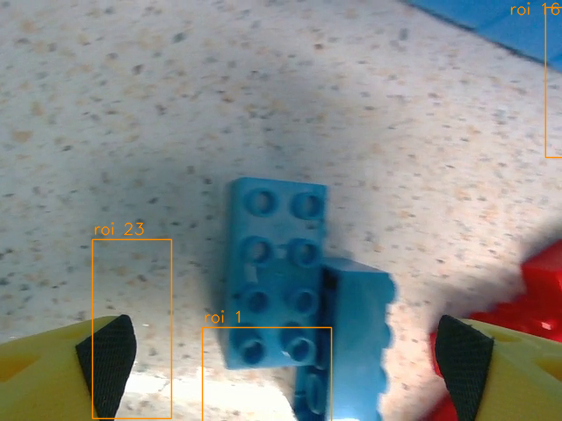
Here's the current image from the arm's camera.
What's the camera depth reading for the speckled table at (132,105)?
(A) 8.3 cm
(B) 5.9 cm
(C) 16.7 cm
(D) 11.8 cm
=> (D) 11.8 cm
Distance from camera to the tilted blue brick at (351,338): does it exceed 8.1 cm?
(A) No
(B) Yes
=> (B) Yes
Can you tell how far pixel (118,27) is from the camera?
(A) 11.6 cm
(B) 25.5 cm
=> (A) 11.6 cm
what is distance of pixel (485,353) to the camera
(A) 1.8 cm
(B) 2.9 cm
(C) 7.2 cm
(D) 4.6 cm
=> (C) 7.2 cm
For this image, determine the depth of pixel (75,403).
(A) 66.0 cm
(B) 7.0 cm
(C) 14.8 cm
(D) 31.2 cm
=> (B) 7.0 cm
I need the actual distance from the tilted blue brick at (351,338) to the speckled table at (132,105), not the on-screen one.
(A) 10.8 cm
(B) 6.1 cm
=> (A) 10.8 cm
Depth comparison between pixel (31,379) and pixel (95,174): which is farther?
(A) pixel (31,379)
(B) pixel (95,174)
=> (B) pixel (95,174)
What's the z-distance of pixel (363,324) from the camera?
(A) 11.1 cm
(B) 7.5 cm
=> (A) 11.1 cm
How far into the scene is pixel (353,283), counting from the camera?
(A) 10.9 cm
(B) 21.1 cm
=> (A) 10.9 cm
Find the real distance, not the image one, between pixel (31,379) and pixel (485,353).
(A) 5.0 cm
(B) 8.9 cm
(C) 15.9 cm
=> (B) 8.9 cm
